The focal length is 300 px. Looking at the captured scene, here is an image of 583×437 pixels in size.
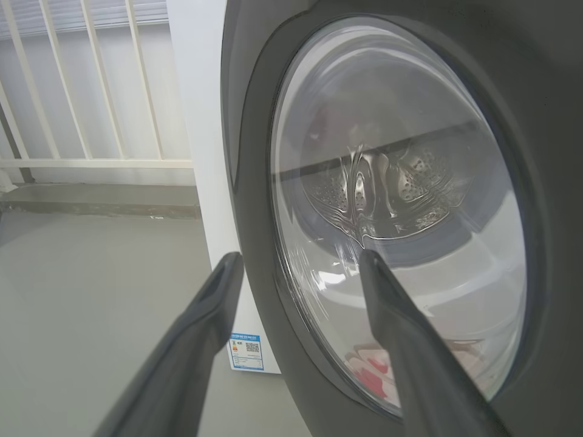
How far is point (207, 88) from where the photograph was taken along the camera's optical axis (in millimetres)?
358

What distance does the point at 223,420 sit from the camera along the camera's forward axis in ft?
1.813

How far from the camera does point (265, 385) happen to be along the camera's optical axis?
0.613 meters

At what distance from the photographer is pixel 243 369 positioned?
2.107ft

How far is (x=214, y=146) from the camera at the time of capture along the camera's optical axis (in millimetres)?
388

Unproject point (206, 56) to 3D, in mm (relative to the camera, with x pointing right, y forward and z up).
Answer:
(-102, 346, 194)

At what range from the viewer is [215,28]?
336mm

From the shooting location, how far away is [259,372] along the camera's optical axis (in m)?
0.639

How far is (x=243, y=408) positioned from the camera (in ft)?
1.872

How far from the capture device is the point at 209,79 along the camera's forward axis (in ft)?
1.160
